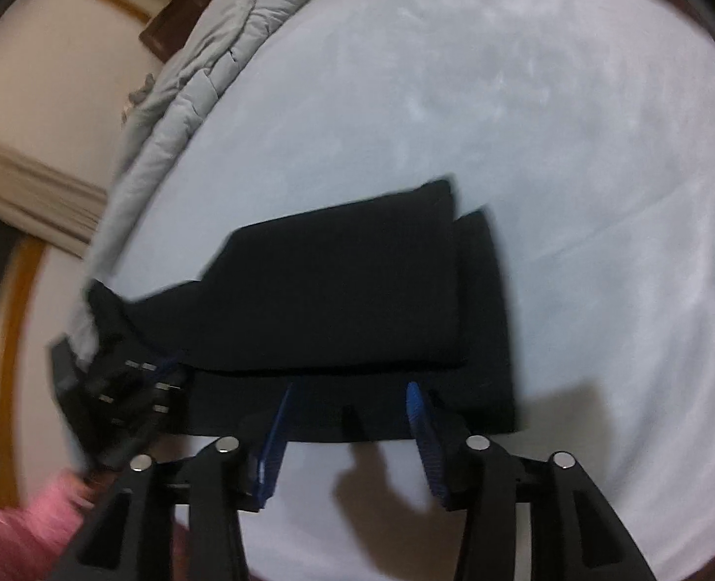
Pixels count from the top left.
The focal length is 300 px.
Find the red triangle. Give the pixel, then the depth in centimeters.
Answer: I can't spot any red triangle.
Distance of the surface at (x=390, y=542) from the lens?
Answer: around 12.0 centimeters
